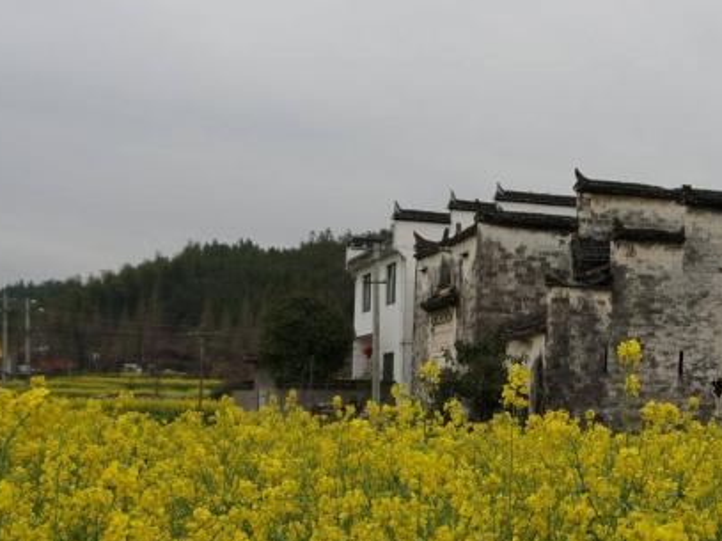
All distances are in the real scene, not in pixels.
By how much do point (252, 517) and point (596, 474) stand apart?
2.29 metres

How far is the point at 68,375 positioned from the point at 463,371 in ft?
155

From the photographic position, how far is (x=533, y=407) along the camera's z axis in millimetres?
25737

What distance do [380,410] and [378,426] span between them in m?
1.58

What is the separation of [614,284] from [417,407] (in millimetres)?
17366

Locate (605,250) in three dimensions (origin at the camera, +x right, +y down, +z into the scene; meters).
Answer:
(6.82, -0.57, 27.76)

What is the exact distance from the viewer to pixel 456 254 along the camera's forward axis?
33235 mm

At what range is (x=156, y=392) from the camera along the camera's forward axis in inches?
2050

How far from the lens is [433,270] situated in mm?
36370

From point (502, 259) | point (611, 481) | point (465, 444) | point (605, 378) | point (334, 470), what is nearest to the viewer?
point (611, 481)

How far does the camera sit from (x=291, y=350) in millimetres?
42378

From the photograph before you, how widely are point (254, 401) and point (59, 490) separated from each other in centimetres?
3954

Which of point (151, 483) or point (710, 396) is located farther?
point (710, 396)

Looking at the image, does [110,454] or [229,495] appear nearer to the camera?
[229,495]

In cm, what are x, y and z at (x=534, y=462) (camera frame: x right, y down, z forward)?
(117, 129, 667)

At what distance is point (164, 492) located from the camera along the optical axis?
207 inches

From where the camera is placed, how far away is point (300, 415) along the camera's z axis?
395 inches

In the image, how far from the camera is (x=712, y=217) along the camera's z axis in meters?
26.9

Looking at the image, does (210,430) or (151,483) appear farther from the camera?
(210,430)

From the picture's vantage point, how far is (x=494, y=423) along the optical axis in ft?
26.0

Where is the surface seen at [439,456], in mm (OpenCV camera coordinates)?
(427, 1024, 5505)

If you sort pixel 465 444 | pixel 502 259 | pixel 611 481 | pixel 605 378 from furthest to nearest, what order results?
pixel 502 259, pixel 605 378, pixel 465 444, pixel 611 481

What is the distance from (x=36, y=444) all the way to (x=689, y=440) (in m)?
4.59
